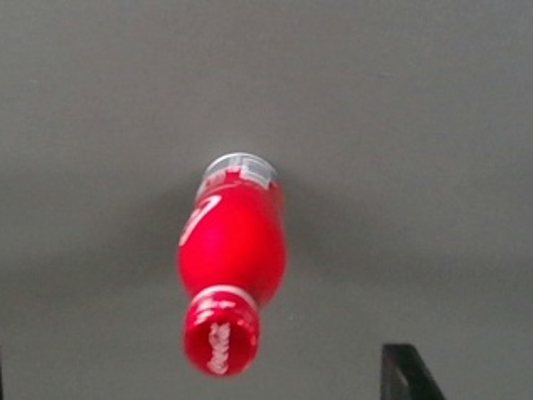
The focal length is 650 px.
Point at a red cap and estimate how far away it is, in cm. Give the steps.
Location: (223, 325)
Edges: (222, 285), (222, 375)
Size in pixels = 375 - 285 = 90 px
Actual size: about 3.5 cm
Distance = focal length * actual size / size in pixels = 650 * 3.5 / 90 = 25.3 cm
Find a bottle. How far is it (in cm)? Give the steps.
Location: (234, 250)
Edges: (179, 264), (284, 264)
Size in pixels = 284 - 179 = 105 px
Actual size: about 4.9 cm
Distance = focal length * actual size / size in pixels = 650 * 4.9 / 105 = 30.3 cm
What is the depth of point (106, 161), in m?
0.42
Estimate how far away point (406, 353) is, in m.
0.14
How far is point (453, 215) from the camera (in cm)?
41.7
